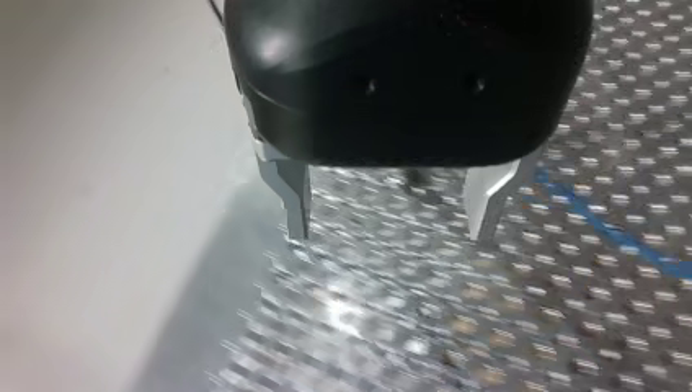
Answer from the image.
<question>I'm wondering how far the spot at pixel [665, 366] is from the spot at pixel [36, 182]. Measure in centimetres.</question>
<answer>44.0 cm</answer>
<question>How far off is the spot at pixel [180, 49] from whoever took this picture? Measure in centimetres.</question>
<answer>42.6 cm</answer>
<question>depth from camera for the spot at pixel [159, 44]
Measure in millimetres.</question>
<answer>434 mm</answer>
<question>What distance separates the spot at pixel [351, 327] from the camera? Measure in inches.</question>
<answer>11.3 in</answer>
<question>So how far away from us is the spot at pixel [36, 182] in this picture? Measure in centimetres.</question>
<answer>39.1 cm</answer>
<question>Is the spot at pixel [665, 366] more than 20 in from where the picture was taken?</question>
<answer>no</answer>
